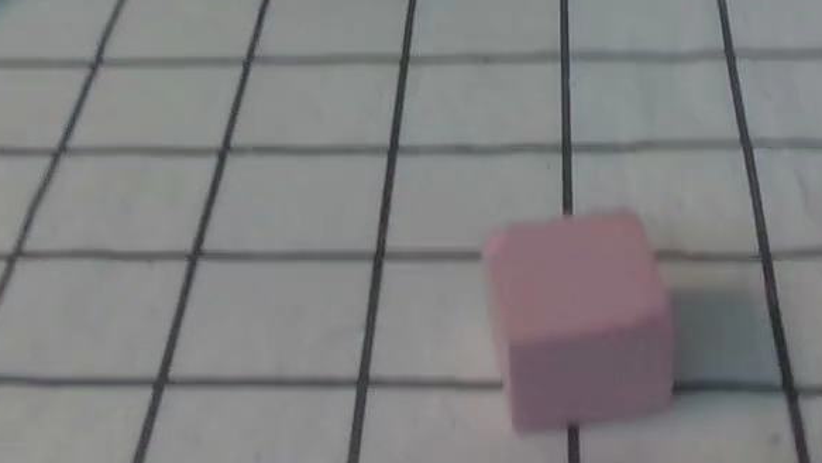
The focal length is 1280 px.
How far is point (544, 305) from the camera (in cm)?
26.4
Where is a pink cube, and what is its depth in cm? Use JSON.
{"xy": [578, 297], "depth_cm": 26.5}
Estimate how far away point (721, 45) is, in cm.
37.7
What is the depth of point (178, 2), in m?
0.415
